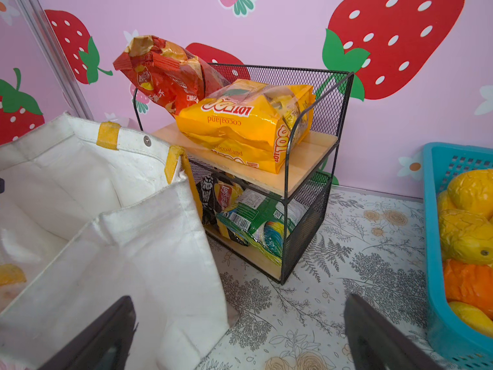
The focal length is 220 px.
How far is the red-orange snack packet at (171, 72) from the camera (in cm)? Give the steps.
Real size ≈ 9.2 cm
Endpoints: (150, 99), (189, 52)
Apparent size = √((189 − 150)² + (99 − 52)²) = 61 px
Depth = focal length × real size / apparent size = 220 × 9.2 / 61 = 33.2 cm
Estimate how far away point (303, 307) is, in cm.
30.9
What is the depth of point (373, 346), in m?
0.075
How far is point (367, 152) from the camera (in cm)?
46.3
